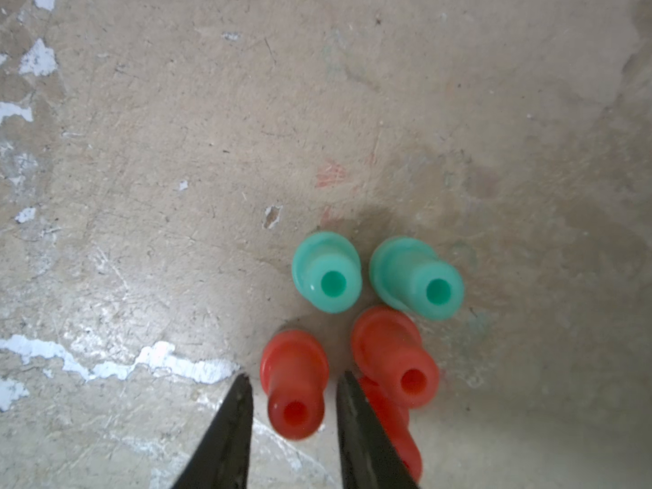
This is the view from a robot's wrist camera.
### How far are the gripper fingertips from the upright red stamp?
roughly 0.5 centimeters

